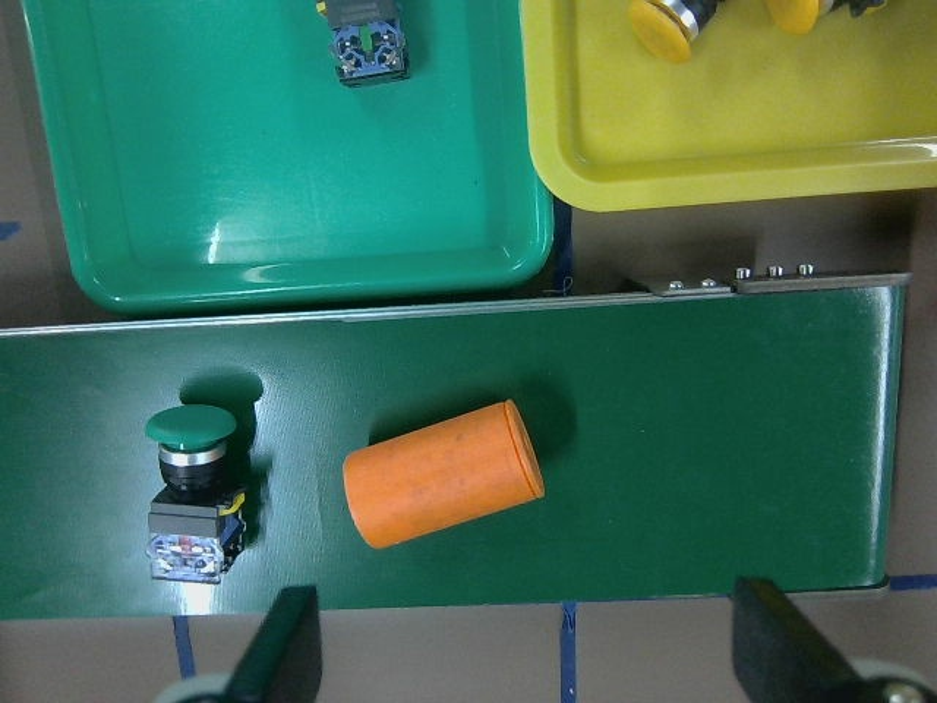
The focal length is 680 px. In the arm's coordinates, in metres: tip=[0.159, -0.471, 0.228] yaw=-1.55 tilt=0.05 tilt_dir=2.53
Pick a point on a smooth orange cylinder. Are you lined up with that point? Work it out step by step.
Smooth orange cylinder: pixel (460, 469)
Going straight down, the gripper lands at: (509, 440)
Gap right in the image ~ -0.021 m
Gap up in the image ~ -0.012 m
Image right, in the arm's axes = (cos(yaw), sin(yaw)) = (cos(-1.55), sin(-1.55)) = (0.021, -1.000)
Image up, in the arm's axes = (-sin(yaw), cos(yaw)) = (1.000, 0.021)
Move = gap right * image right + gap up * image up = -0.021 * (0.021, -1.000) + (-0.012) * (1.000, 0.021) = (-0.012, 0.021) m
Goal = tip + move = (0.159, -0.471) + (-0.012, 0.021) = (0.147, -0.450) m
Length of the move = sqrt((-0.012)**2 + 0.021**2) = 0.024 m
Lined up (within 0.02 m)? 0.024 >= 0.02, so no
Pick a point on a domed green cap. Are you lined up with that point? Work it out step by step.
Domed green cap: pixel (186, 428)
Going straight down, the gripper lands at: (509, 440)
Gap right in the image ~ -0.148 m
Gap up in the image ~ 0.003 m
Image right, in the arm's axes = (cos(yaw), sin(yaw)) = (cos(-1.55), sin(-1.55)) = (0.021, -1.000)
Image up, in the arm's axes = (-sin(yaw), cos(yaw)) = (1.000, 0.021)
Move = gap right * image right + gap up * image up = -0.148 * (0.021, -1.000) + 0.003 * (1.000, 0.021) = (0.000, 0.148) m
Goal = tip + move = (0.159, -0.471) + (0.000, 0.148) = (0.159, -0.323) m
Length of the move = sqrt(0.000**2 + 0.148**2) = 0.148 m
Lined up (within 0.02 m)? 0.148 >= 0.02, so no
